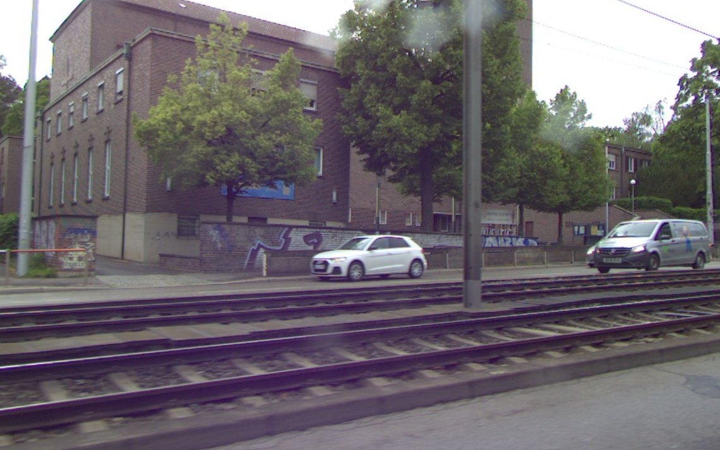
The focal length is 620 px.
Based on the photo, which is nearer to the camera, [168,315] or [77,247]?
[168,315]

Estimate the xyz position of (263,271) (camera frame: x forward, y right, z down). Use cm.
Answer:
(2038, -324, 146)

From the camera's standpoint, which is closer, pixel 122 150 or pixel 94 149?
pixel 122 150

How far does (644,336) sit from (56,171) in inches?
1457

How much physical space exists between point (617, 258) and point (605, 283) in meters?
9.07

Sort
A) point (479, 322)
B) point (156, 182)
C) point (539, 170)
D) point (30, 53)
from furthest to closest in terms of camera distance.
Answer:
point (539, 170) → point (156, 182) → point (30, 53) → point (479, 322)

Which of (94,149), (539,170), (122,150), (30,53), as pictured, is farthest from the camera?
(539,170)

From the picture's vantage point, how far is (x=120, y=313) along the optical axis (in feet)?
30.4

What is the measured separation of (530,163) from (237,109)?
92.2 ft

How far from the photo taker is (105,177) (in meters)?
29.7

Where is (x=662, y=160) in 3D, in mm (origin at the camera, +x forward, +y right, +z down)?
(63241, 28256, -5957)

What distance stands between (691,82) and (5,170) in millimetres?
64114

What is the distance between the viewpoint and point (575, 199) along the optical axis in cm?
4655

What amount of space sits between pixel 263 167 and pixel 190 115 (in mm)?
3626

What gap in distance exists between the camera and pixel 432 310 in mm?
9710

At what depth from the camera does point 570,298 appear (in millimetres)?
12065

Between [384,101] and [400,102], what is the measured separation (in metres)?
2.03

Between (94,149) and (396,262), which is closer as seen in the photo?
(396,262)

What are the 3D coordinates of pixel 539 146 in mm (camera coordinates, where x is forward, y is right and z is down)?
(43693, 11867, -5122)

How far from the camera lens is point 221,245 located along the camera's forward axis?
21.2 meters

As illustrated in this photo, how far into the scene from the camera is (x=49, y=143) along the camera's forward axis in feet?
127

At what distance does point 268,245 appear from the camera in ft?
73.4

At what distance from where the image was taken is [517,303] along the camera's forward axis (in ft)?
35.8
